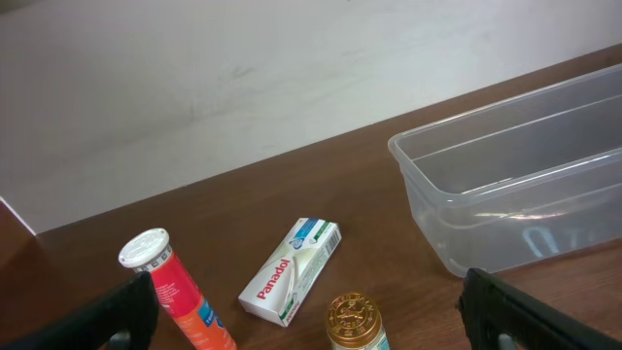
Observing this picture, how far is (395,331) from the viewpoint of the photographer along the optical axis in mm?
256

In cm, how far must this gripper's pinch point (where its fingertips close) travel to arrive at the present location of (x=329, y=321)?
14.0

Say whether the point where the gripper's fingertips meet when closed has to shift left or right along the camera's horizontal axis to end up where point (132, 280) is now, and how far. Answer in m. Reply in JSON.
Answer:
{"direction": "left", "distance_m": 0.048}

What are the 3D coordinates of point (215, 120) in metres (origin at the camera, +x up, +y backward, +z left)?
(0.101, -0.578, 0.178)

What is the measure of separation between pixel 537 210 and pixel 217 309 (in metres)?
0.31

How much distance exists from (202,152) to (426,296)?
0.47 m

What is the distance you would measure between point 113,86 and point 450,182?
1.792 feet

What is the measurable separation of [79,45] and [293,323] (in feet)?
1.76

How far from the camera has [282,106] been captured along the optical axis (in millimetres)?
585

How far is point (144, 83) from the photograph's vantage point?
53.4 cm

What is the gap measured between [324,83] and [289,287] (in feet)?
1.30

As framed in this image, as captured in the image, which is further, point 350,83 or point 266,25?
point 350,83

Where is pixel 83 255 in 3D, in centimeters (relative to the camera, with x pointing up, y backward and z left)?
(-13.0, -50.8, 37.3)

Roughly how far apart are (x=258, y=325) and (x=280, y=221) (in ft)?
0.52

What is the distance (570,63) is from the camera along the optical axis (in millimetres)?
602

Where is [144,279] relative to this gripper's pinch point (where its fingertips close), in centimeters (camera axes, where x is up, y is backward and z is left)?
(0.4, 0.7, 4.7)

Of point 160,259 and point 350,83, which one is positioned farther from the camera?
point 350,83

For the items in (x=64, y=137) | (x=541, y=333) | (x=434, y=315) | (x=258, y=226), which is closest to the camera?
(x=541, y=333)

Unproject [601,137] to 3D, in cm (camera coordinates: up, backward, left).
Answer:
(4.3, -35.4, -32.8)

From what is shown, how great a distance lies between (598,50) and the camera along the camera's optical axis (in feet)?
2.04

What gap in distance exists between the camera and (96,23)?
0.49 meters

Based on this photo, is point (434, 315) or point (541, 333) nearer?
point (541, 333)

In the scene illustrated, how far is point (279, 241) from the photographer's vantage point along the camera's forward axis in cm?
39.6

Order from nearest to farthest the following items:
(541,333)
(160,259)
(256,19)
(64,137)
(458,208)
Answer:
(541,333), (160,259), (458,208), (256,19), (64,137)

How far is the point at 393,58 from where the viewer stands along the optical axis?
57.5 centimetres

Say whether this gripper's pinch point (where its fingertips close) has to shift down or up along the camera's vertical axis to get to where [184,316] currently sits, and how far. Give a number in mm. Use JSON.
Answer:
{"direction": "down", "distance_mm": 65}

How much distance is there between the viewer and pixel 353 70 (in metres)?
0.57
